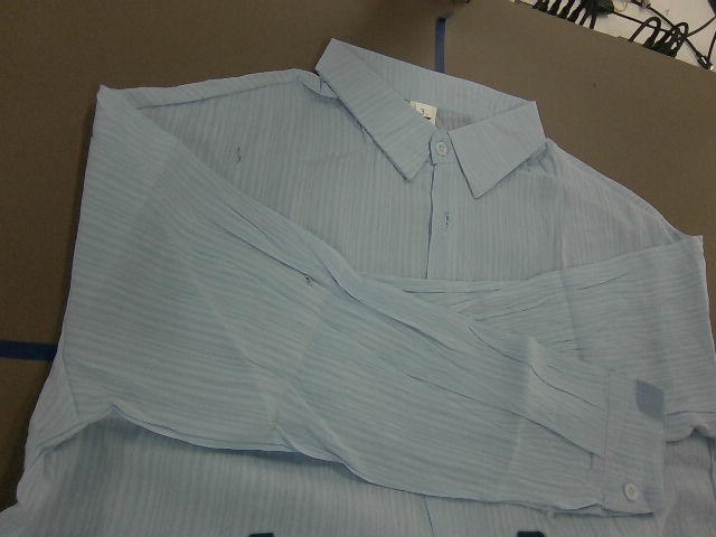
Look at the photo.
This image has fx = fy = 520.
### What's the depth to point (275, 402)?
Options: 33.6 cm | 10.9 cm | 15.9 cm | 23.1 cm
33.6 cm

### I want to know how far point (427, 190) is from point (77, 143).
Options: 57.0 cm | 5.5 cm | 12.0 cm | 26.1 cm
26.1 cm

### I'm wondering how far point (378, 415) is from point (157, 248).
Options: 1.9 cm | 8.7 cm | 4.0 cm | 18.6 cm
18.6 cm

